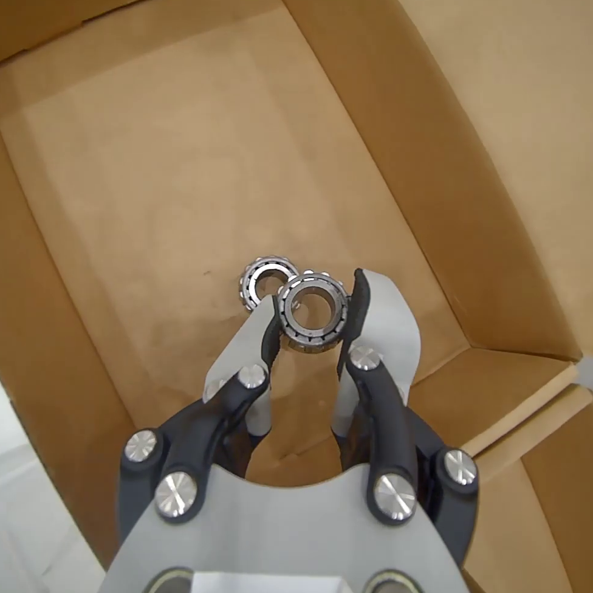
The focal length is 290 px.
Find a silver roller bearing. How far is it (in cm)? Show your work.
Position in the image: (306, 339)
Edges: (312, 271), (312, 352)
Apparent size = 352 - 271 = 81 px
True size ~ 3.5 cm
Distance = focal length * true size / apparent size = 290 * 3.5 / 81 = 12.5 cm
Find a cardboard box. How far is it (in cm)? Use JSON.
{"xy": [106, 177], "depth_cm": 16.6}
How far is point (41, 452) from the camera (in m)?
0.098
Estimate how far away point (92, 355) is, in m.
0.155
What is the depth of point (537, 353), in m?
0.138
